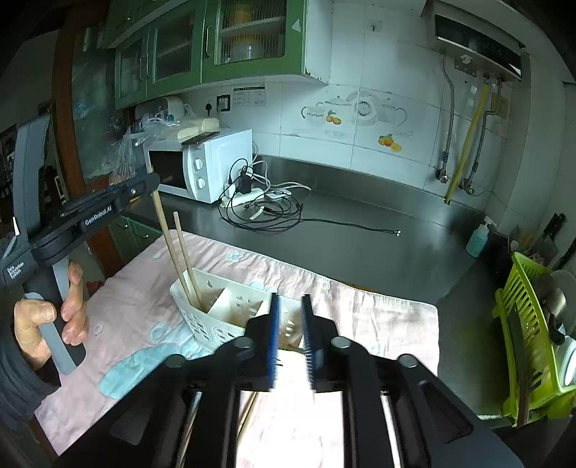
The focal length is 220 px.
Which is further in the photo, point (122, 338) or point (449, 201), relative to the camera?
point (449, 201)

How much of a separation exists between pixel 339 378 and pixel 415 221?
0.91 metres

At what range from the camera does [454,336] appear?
0.38m

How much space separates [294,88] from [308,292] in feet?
2.66

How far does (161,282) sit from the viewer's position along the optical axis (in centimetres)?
46.8

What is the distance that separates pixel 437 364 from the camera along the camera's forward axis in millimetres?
321

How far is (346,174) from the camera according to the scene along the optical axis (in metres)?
0.88

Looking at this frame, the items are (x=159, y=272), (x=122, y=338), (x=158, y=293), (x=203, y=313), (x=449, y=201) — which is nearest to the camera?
(x=203, y=313)

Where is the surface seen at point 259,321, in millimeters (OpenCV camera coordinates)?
(-13, 36, 101)

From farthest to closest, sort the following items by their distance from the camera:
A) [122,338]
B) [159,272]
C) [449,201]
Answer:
[449,201]
[159,272]
[122,338]

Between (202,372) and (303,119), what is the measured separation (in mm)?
963

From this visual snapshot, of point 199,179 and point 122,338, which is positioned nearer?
point 122,338

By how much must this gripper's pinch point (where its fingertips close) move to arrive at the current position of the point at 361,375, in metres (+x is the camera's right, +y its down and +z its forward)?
(0.023, 0.007, -0.068)

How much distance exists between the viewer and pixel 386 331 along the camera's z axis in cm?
39.4

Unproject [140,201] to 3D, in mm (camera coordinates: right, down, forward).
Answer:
(-690, -202, 859)

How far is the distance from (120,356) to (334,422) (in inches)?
16.04

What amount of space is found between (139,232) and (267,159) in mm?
679

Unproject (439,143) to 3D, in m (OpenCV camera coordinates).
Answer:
(0.594, -0.395, 0.649)

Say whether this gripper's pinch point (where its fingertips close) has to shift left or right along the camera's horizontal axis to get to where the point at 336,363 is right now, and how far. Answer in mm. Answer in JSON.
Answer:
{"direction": "right", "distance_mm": 18}

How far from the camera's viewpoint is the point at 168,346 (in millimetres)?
343

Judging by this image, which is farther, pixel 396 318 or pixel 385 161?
pixel 385 161

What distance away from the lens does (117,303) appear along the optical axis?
398 millimetres

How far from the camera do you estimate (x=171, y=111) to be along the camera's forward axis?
853mm

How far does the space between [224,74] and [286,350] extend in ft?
2.49

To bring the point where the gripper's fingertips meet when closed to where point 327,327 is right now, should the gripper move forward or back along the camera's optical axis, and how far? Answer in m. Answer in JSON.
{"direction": "back", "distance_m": 0.034}

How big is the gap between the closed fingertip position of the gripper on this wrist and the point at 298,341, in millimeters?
164

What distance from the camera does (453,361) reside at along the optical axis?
32.9 cm
